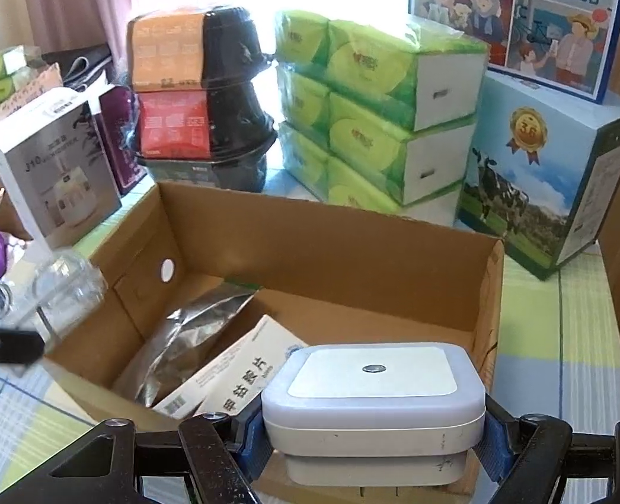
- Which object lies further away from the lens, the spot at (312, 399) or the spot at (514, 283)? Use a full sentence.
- In this photo, of the spot at (312, 399) and the spot at (514, 283), the more distant one is the spot at (514, 283).
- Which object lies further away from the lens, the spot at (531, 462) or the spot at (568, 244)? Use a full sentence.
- In this photo, of the spot at (531, 462) and the spot at (568, 244), the more distant one is the spot at (568, 244).
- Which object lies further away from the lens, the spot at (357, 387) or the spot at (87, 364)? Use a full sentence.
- In this photo, of the spot at (357, 387) and the spot at (87, 364), the more distant one is the spot at (87, 364).
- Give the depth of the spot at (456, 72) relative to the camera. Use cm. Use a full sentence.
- The spot at (456, 72) is at a depth of 35.9 cm.
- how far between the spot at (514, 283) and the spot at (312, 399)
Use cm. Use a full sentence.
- The spot at (514, 283) and the spot at (312, 399) are 42.8 cm apart.
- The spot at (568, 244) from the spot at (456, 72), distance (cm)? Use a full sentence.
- Between the spot at (568, 244) and the spot at (456, 72), the distance is 23.5 cm.
